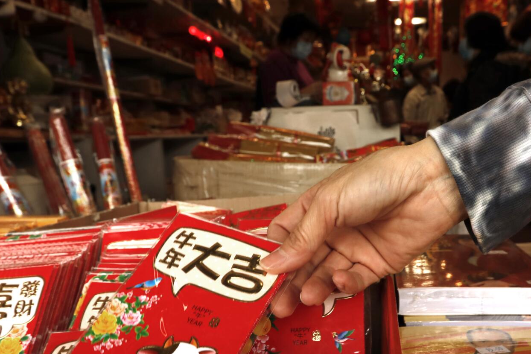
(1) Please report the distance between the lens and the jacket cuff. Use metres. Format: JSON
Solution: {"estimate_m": 0.379}
